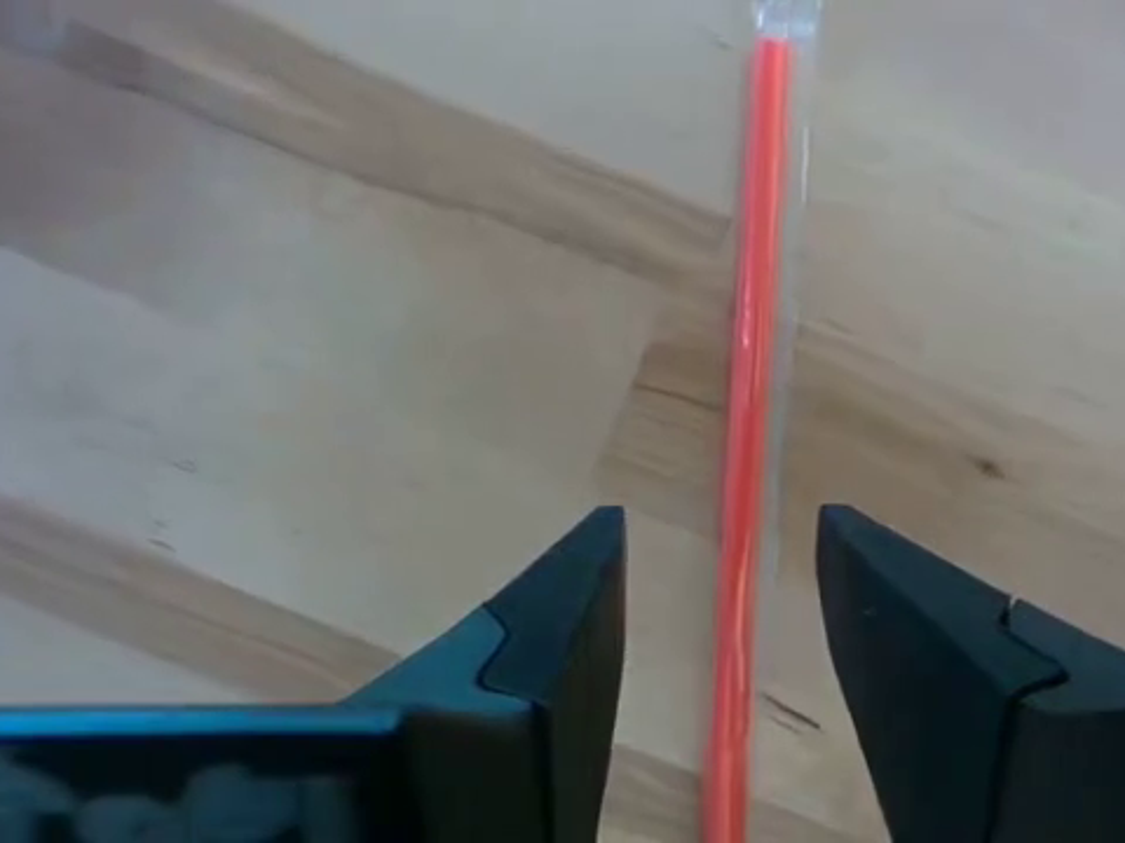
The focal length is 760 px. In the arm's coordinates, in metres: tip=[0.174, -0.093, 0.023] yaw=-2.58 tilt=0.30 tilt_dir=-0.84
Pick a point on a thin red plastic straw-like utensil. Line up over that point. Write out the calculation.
Thin red plastic straw-like utensil: pixel (746, 352)
Where the gripper would land: (736, 505)
Offset right in the picture ≈ 0.001 m
Offset up in the picture ≈ 0.029 m
Picture right, in the arm's axes = (cos(yaw), sin(yaw)) = (cos(-2.58), sin(-2.58)) = (-0.846, -0.533)
Picture up, in the arm's axes = (-sin(yaw), cos(yaw)) = (0.533, -0.846)
Move = offset right × picture right + offset up × picture up = 0.001 × (-0.846, -0.533) + 0.029 × (0.533, -0.846) = (0.015, -0.025) m
New position = tip + move = (0.174, -0.093) + (0.015, -0.025) = (0.189, -0.118) m
Distance to move = √(0.015² + (-0.025)²) = 0.029 m
Lined up before moving (within 0.02 m)? 0.029 ≥ 0.02, so no
